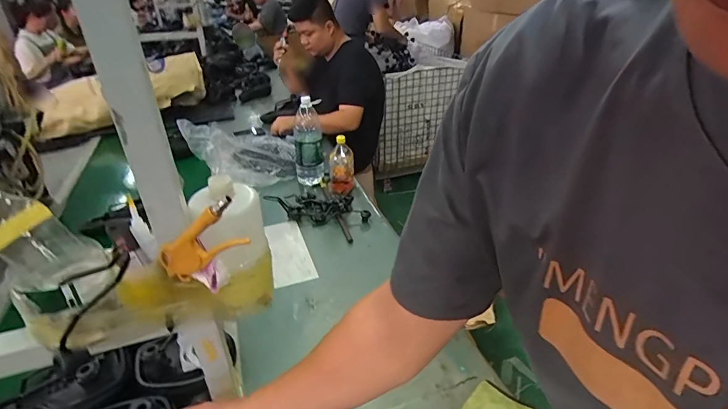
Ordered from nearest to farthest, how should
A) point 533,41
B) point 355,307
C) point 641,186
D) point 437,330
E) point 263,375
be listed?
point 641,186 → point 533,41 → point 437,330 → point 355,307 → point 263,375

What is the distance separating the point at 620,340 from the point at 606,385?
0.042 meters

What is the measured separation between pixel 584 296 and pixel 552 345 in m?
0.063

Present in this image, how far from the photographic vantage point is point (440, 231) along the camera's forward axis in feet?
1.077

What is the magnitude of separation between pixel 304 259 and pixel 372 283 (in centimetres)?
21.8

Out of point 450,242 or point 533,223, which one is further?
point 450,242

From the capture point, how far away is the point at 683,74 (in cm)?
17.5

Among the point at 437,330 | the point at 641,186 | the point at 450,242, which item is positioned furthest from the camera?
the point at 437,330

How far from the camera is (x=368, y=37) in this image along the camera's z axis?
102.14 inches

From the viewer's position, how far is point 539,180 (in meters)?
0.250

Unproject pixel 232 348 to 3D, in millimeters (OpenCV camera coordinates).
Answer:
(-272, 297, 812)

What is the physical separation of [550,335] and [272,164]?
1.312 meters

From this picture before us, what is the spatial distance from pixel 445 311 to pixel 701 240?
237mm

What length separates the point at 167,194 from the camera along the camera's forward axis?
502 millimetres

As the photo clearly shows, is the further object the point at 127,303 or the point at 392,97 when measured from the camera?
the point at 392,97

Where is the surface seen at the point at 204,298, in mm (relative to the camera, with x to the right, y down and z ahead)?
(-220, 130, 541)

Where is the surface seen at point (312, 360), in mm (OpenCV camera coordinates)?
(-65, 196, 492)

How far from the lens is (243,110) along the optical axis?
2166mm

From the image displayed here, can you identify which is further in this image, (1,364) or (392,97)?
(392,97)

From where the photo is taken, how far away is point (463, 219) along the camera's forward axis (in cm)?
31.5

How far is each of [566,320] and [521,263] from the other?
46 millimetres

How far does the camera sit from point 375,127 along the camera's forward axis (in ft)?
6.706

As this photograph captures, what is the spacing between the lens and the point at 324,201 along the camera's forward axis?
4.175 feet
